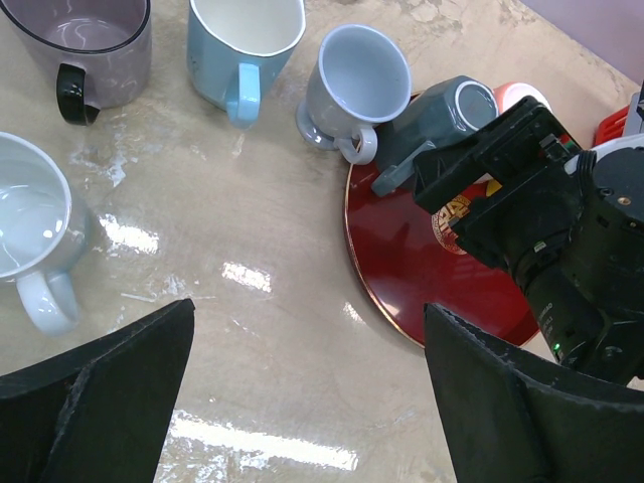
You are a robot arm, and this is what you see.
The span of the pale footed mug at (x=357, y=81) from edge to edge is 79 mm.
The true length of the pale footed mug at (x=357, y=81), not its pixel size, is 115 mm.
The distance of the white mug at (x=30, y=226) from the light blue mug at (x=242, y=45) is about 211 mm.
